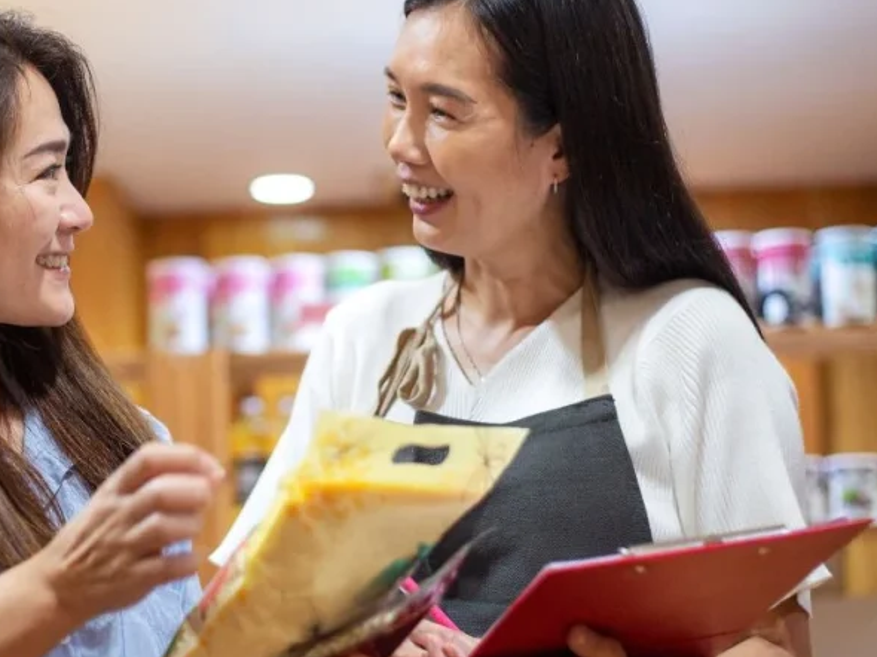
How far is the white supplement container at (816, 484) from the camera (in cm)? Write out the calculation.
Opposite edges: (815, 454), (817, 522)
Real size ≈ 18.4 cm
Size in the image = √((817 - 815)² + (522 - 454)²) = 68 px
Focal length ≈ 1700 px
Depth = focal length × real size / size in the image = 1700 × 18.4 / 68 = 460.0 cm
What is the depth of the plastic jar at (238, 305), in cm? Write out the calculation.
Opposite edges: (242, 255), (241, 353)
Real size ≈ 28.1 cm
Size in the image = √((242 - 241)² + (353 - 255)²) = 98 px
Depth = focal length × real size / size in the image = 1700 × 28.1 / 98 = 487.4 cm
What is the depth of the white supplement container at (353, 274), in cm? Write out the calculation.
Opposite edges: (325, 277), (380, 277)
Real size ≈ 15.9 cm
Size in the image = 380 - 325 = 55 px
Depth = focal length × real size / size in the image = 1700 × 15.9 / 55 = 491.5 cm
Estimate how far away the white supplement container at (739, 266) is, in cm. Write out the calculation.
Opposite edges: (715, 231), (753, 306)
Real size ≈ 22.8 cm
Size in the image = √((753 - 715)² + (306 - 231)²) = 84 px
Depth = focal length × real size / size in the image = 1700 × 22.8 / 84 = 461.4 cm
